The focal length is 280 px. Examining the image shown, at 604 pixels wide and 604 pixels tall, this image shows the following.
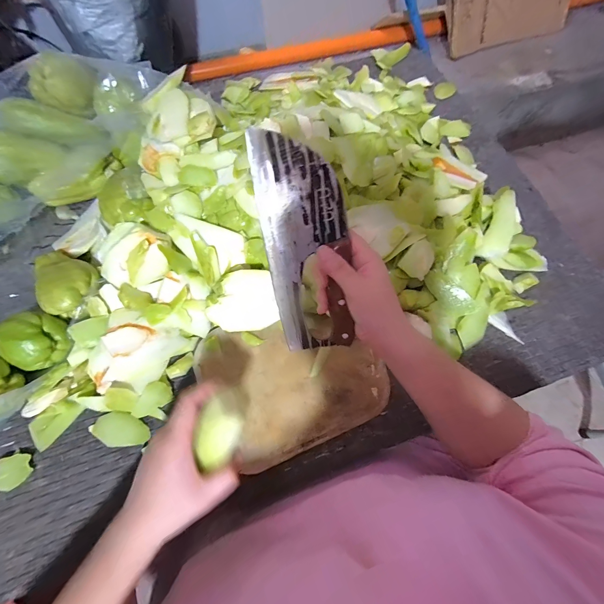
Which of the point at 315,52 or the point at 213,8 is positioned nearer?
the point at 213,8

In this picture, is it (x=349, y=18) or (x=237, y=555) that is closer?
(x=237, y=555)

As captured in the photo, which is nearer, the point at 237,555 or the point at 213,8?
the point at 237,555

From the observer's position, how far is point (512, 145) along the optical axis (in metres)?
1.264

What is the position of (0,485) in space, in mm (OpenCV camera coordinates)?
(-349, 212, 327)

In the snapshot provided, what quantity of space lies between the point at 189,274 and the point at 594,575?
17.85 inches

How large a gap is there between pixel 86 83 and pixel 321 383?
2.108ft

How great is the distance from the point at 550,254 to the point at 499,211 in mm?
117

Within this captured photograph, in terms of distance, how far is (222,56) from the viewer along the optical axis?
118.2 centimetres

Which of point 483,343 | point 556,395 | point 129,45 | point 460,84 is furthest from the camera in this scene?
point 460,84

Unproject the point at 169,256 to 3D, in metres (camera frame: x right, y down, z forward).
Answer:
(-0.175, -0.061, 0.374)

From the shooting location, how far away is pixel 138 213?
0.384 metres

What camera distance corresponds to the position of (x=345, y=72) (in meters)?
0.595

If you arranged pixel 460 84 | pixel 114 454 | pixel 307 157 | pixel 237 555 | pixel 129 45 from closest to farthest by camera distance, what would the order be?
pixel 307 157 → pixel 237 555 → pixel 114 454 → pixel 129 45 → pixel 460 84

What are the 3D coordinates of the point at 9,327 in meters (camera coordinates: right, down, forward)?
(-0.357, 0.031, 0.345)

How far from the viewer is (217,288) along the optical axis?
1.251 feet

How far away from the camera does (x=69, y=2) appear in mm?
663

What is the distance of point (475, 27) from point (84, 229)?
1.620 meters

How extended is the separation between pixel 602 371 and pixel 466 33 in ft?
4.325

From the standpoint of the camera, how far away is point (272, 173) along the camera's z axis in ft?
0.845

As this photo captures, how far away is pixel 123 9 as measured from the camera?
2.293 feet

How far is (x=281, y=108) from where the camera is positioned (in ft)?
1.710

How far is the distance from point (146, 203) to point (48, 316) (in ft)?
0.634
